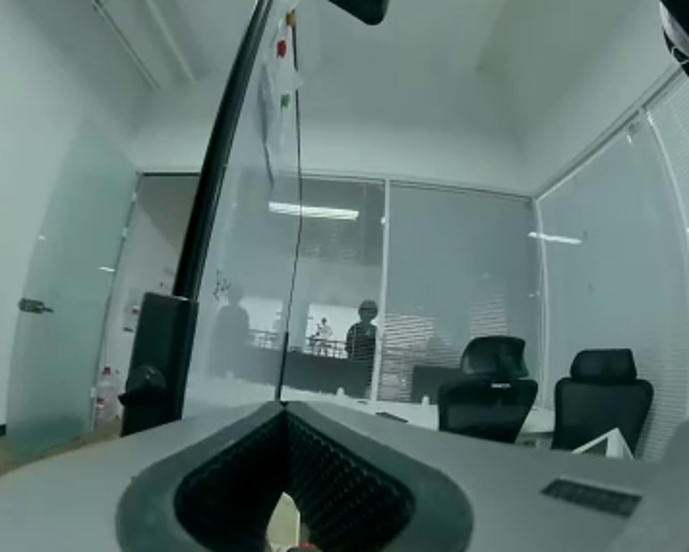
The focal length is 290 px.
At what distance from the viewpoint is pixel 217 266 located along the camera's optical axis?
231mm

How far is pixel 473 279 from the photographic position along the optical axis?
2.12 m

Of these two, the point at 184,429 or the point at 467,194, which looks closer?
the point at 184,429

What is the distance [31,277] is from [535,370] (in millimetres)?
3589

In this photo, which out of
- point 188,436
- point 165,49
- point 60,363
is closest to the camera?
point 188,436

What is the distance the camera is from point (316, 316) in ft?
6.67

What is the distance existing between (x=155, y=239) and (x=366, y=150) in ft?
6.43

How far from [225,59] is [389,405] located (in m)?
3.30

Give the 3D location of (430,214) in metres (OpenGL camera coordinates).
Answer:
(0.656, 0.460, -2.178)

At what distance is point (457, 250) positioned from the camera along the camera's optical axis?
2.15 metres

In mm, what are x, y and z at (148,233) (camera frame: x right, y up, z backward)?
(-1728, 371, -2195)

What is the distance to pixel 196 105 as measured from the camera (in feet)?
7.32

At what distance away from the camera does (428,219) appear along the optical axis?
7.117 ft

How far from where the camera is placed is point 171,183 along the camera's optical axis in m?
2.28

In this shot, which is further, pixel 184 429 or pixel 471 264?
pixel 471 264

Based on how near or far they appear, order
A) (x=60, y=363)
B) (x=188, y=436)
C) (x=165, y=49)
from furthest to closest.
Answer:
(x=165, y=49)
(x=60, y=363)
(x=188, y=436)

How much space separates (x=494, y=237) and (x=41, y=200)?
327.5 centimetres

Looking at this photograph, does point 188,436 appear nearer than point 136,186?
Yes

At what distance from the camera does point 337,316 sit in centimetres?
204.4

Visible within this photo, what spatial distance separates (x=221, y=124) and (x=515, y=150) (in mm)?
2780

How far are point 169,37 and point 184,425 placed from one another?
3.10 metres

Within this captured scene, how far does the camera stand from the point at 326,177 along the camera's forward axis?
215.9 centimetres

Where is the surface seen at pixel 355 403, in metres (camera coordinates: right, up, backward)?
(0.090, -0.873, -1.936)
